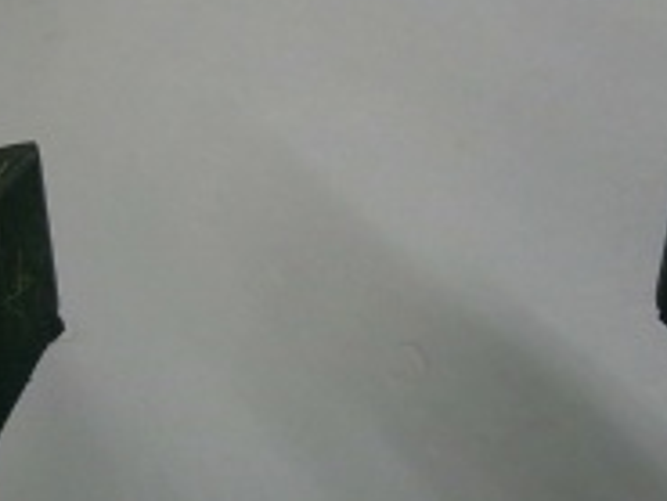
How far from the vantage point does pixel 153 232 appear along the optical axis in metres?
0.160

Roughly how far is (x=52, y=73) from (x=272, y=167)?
67 mm

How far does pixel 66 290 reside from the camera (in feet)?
0.518

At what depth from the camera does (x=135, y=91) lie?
0.178 m

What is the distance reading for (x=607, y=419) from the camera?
127mm

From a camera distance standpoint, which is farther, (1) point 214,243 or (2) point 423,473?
(1) point 214,243

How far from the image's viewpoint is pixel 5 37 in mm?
196

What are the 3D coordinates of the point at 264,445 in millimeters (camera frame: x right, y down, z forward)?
(-12, 33, 136)

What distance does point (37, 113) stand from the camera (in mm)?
181

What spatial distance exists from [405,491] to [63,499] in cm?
6.0

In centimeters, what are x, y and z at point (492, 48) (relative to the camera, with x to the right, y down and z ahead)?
(3.3, -4.2, 16.3)

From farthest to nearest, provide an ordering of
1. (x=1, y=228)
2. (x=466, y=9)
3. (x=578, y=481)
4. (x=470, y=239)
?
(x=466, y=9)
(x=470, y=239)
(x=578, y=481)
(x=1, y=228)

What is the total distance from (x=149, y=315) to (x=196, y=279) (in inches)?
0.45

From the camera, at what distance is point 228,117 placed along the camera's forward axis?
0.170 meters

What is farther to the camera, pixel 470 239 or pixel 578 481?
pixel 470 239

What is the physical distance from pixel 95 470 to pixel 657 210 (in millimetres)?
110

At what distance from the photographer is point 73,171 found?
17.1 centimetres

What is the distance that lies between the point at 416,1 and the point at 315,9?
2.3cm

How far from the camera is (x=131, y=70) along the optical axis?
0.182 meters

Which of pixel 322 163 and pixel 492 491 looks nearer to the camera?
pixel 492 491

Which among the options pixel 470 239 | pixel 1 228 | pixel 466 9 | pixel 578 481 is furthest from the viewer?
pixel 466 9

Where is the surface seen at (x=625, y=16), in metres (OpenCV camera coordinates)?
(0.060, -0.048, 0.161)
